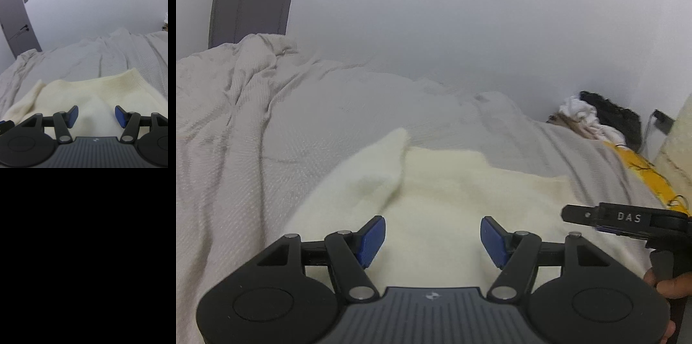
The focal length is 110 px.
Q: How far back from the lens is point (41, 20) in meters?
A: roughly 1.070 meters
Q: What's the camera depth reading for the grey bedspread @ (123, 56) in meters?
A: roughly 0.371 meters
Q: Which object has the greater depth, point (74, 0) or point (150, 73)?
A: point (74, 0)
Q: Is point (103, 4) set back farther from the camera than point (39, 154)? (yes/no)
A: yes
